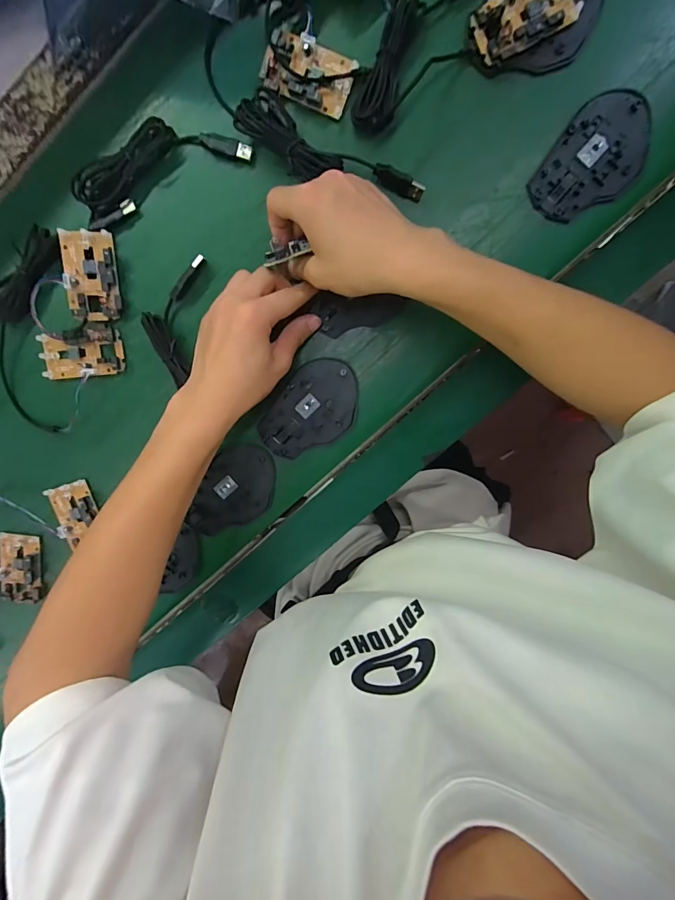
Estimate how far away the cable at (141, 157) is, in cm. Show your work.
Edges: (89, 218), (252, 146)
Real span ≈ 15.9 cm
Apparent span = √((252 - 89)² + (218 - 146)²) = 178 px
Focal length ≈ 390 px
Depth = focal length × real span / apparent span = 390 × 15.9 / 178 = 34.8 cm
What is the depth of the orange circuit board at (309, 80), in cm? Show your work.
Edges: (265, 52), (350, 92)
Real span ≈ 8.1 cm
Apparent span = √((350 - 265)² + (92 - 52)²) = 94 px
Depth = focal length × real span / apparent span = 390 × 8.1 / 94 = 33.6 cm
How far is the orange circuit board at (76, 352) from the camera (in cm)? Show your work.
Edges: (40, 359), (123, 344)
Real span ≈ 8.2 cm
Apparent span = √((123 - 40)² + (359 - 344)²) = 84 px
Depth = focal length × real span / apparent span = 390 × 8.2 / 84 = 38.1 cm
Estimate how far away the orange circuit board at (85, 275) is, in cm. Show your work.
Edges: (84, 229), (96, 322)
Real span ≈ 8.7 cm
Apparent span = √((96 - 84)² + (322 - 229)²) = 94 px
Depth = focal length × real span / apparent span = 390 × 8.7 / 94 = 36.1 cm
